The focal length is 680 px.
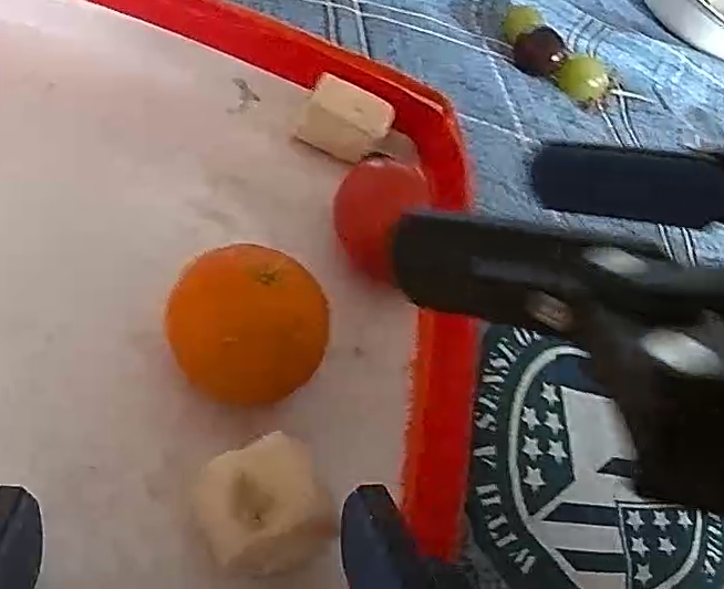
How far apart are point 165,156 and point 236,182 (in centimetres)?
2.3

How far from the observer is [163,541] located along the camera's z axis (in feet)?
0.409

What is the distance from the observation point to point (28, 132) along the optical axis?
178 mm

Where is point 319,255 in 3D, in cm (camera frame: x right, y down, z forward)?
(-1.2, -1.1, 19.2)

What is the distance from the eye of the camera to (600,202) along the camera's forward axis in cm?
16.3

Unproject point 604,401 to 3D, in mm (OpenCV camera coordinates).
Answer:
(80, 33, 210)

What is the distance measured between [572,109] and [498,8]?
0.259 feet

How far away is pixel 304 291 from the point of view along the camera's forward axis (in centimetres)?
14.5

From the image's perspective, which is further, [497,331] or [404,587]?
[497,331]

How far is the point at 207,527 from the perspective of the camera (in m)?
0.120

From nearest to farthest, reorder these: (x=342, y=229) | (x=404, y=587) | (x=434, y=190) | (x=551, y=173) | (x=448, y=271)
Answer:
(x=404, y=587) < (x=448, y=271) < (x=551, y=173) < (x=342, y=229) < (x=434, y=190)

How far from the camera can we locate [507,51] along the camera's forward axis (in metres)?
0.342

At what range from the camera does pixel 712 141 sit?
0.388 meters

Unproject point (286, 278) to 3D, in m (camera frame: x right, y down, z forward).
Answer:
(-0.016, -0.003, 0.143)

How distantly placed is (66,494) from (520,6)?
0.337m

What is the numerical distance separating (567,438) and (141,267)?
130 mm

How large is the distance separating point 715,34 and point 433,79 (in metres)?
0.342

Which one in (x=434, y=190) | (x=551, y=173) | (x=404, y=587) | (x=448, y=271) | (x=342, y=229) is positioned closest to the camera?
(x=404, y=587)

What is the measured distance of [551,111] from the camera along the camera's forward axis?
0.317m

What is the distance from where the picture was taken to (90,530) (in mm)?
119

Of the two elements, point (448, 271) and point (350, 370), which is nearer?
point (448, 271)

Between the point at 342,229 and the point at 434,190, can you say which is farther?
the point at 434,190

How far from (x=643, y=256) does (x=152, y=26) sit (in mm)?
188
